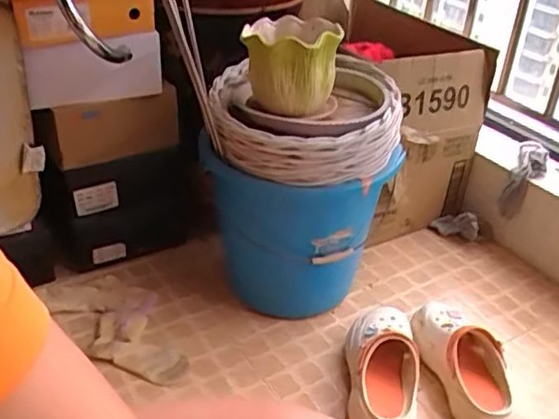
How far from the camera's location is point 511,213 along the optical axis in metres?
1.322

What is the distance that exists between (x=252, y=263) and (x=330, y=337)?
21.2cm

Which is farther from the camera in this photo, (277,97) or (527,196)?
(527,196)

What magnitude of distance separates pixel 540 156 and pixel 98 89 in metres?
0.930

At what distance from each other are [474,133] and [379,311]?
17.98 inches

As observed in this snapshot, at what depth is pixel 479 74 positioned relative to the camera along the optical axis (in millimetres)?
1219

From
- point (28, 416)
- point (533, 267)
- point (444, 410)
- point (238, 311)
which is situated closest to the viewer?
point (28, 416)

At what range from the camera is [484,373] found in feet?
3.489

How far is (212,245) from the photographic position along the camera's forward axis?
1.299 meters

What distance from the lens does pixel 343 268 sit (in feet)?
3.635

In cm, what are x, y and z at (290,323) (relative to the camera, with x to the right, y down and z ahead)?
(2.0, 21.4, 115.3)

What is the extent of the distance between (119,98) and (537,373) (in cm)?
90.1

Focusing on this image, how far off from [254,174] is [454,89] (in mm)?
487

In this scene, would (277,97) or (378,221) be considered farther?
(378,221)

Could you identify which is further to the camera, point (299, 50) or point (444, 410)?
point (444, 410)

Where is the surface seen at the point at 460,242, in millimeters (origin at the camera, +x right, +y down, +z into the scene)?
(411, 74, 1390)

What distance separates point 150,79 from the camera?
1095 millimetres

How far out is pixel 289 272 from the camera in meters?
1.095

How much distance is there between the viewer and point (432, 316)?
3.631ft

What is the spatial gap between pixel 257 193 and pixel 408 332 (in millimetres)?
371

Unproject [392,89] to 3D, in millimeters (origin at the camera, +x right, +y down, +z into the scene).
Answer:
(194, -207, 1053)

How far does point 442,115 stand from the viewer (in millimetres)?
1258

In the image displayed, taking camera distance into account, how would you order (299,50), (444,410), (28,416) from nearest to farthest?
1. (28,416)
2. (299,50)
3. (444,410)
